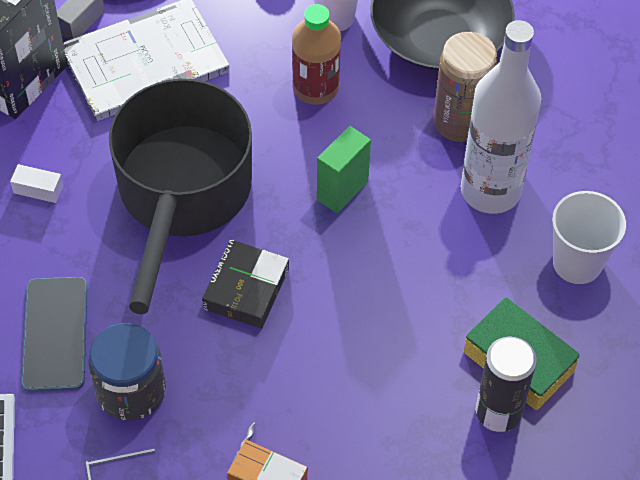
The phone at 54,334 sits one hundred eighty-three centimetres from the camera.
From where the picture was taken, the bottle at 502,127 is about one hundred seventy-eight centimetres away.
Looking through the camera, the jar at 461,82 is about one hundred eighty-nine centimetres away.
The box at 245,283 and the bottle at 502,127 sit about thirty-five centimetres from each other.
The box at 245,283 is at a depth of one hundred eighty-five centimetres.
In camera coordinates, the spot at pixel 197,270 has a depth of one hundred eighty-nine centimetres.
